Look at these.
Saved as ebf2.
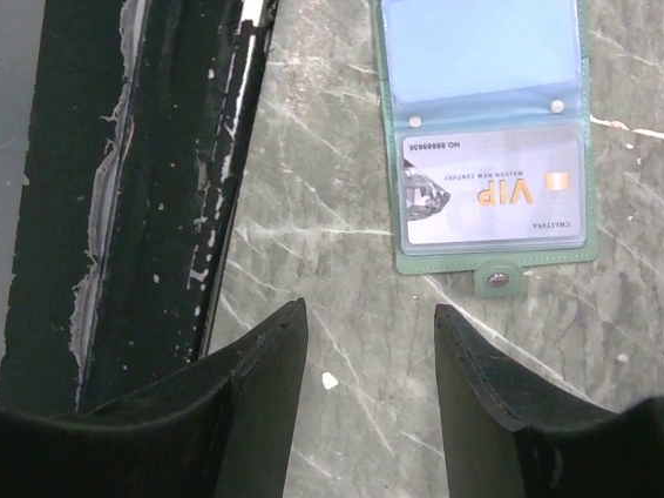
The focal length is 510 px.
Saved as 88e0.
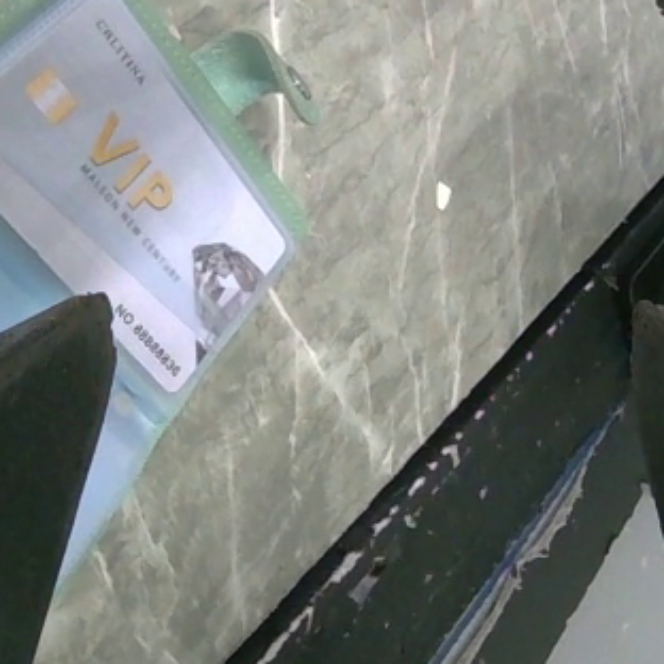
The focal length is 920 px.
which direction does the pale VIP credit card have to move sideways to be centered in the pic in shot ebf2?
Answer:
Left.
